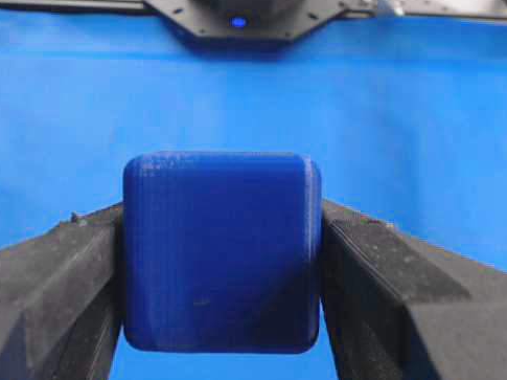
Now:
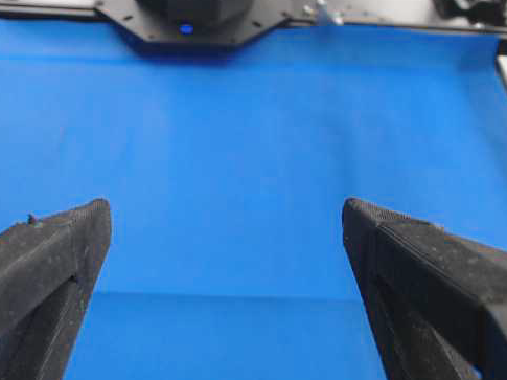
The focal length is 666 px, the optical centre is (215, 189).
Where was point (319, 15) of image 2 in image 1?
[378, 5]
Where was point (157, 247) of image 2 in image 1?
hidden
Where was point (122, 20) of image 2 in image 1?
[172, 13]
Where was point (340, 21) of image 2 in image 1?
[401, 12]
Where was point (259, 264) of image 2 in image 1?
hidden
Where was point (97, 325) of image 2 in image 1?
hidden
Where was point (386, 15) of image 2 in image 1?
[449, 3]
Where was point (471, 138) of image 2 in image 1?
out of view
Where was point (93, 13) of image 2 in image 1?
[142, 5]
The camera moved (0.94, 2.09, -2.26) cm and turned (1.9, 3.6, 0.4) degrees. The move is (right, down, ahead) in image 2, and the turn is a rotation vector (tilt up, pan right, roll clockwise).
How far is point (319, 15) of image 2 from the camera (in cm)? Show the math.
In image 1: (378, 5)
Lens distortion: small
Without the rotation = (378, 5) rotated by (-1.9, -3.6, -0.4) degrees = (332, 30)
Shift in y = 30 − 15 = 15 px
Pixels from centre = 30 − 189 = -159 px
Depth = (focal length × move down − pixels from centre × move ahead) / shift = (666 × 2.09 − (-159) × (-2.26)) / 15 = (1391.94 − 359.34) / 15 = 1032.6 / 15 = 68.8 cm
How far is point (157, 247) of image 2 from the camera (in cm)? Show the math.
In image 1: hidden, so can't triangulate
Estimated depth ≈ 49.3 cm
